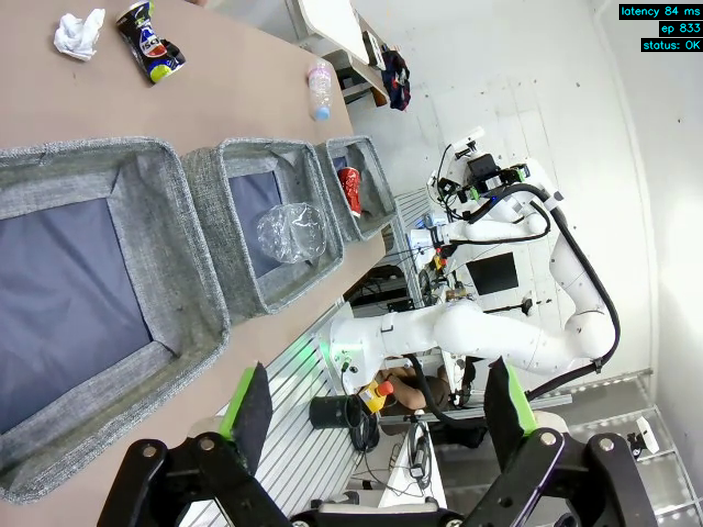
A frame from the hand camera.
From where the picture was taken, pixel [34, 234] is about 0.271 meters away.
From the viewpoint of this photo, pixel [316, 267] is 0.698 meters away.
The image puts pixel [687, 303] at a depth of 2.396 meters.
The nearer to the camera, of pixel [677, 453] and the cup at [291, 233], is the cup at [291, 233].
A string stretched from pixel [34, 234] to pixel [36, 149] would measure 0.098 meters.
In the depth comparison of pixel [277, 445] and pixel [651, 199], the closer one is pixel [277, 445].
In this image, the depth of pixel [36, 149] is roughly 0.212 meters.
